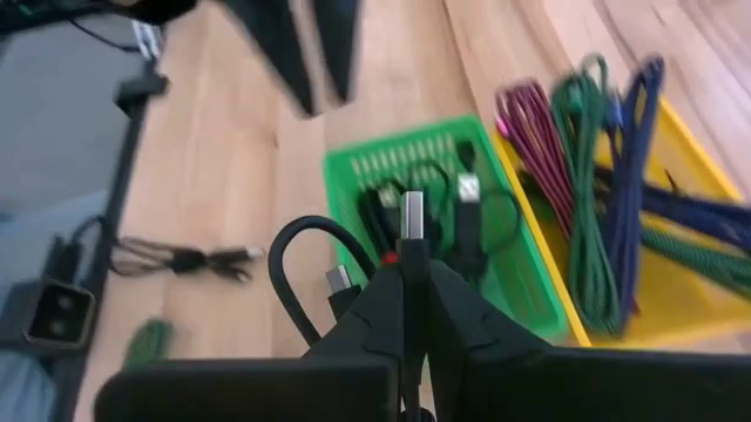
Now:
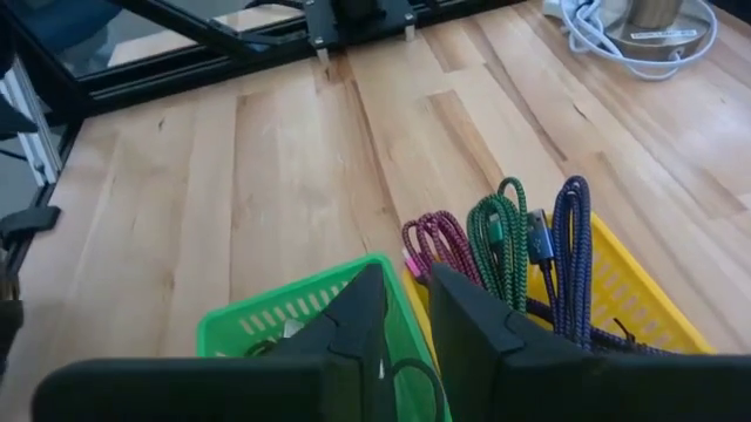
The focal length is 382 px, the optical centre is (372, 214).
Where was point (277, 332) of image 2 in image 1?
[376, 175]
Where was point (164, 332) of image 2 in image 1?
[274, 179]
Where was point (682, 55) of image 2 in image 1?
out of view
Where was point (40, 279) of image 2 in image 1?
[159, 133]
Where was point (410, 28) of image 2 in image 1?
out of view
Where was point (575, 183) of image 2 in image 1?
[655, 66]
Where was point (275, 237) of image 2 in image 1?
[364, 112]
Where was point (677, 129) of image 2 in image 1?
out of view
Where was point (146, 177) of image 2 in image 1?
[241, 55]
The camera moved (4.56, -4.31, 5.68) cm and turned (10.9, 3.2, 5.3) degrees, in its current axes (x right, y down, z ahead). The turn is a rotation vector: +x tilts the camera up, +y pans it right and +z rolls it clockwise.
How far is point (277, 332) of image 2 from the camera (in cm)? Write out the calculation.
Same point in image 1: (376, 175)
Lens distortion: small
Corrected for the turn = (376, 175) rotated by (-10.9, -3.2, -5.3) degrees = (354, 249)
Disparity in y = 249 - 332 = -83 px
Pixels from centre = 249 - 214 = 35 px
Depth = (focal length * move down - pixels from centre * move ahead) / disparity = (382 * (-4.31) - 35 * 5.68) / (-83) = (-1646.42 - 198.8) / (-83) = -1845.22 / (-83) = 22.2 cm
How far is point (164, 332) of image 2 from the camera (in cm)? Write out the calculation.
Same point in image 1: (274, 179)
Lens distortion: small
Corrected for the turn = (274, 179) rotated by (-10.9, -3.2, -5.3) degrees = (251, 262)
Disparity in x = 251 - 164 = 87 px
Pixels from centre = 251 - 372 = -121 px
Depth = (focal length * move right - pixels from centre * move ahead) / disparity = (382 * 4.56 - (-121) * 5.68) / 87 = (1741.92 - (-687.28)) / 87 = 2429.2 / 87 = 27.9 cm
